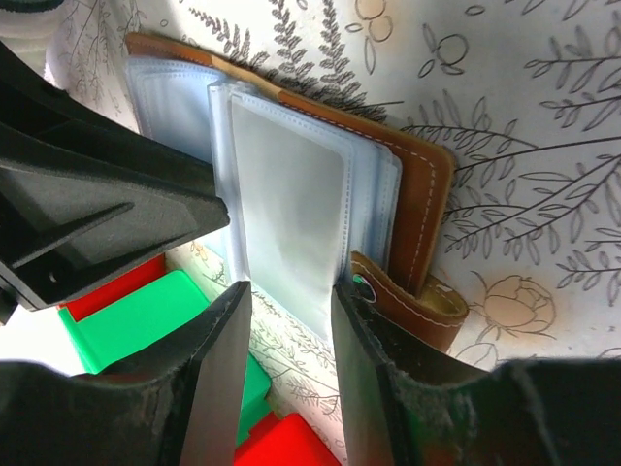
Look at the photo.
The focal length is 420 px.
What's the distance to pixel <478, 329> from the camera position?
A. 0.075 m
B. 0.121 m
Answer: B.
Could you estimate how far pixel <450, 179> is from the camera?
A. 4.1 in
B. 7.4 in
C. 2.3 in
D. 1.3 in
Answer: A.
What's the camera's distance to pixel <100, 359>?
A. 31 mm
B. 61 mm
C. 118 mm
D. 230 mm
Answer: D.
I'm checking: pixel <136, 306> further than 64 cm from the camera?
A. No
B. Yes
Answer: A.
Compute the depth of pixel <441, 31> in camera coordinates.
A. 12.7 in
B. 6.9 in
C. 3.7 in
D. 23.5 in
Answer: C.
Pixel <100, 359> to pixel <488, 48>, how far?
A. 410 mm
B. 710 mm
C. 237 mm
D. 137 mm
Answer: C.
